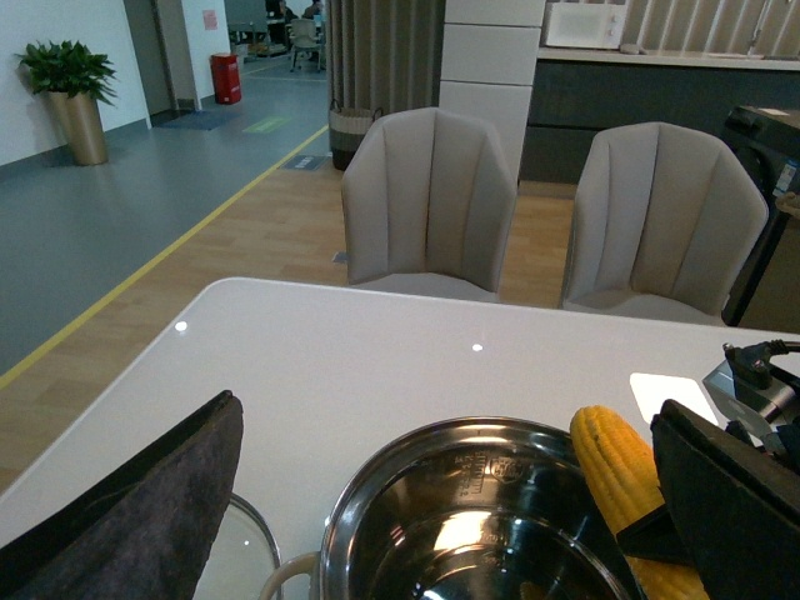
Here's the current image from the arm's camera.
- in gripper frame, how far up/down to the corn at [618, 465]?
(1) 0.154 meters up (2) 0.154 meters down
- 2
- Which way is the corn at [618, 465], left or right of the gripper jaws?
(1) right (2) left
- 1
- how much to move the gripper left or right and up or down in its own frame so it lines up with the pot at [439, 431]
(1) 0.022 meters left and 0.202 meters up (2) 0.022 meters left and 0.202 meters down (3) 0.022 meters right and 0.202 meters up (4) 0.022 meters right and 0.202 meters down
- 4
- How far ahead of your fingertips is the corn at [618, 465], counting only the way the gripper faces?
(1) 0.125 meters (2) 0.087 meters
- 1
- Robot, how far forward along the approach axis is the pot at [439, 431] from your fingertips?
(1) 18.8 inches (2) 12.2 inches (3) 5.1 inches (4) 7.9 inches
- 4
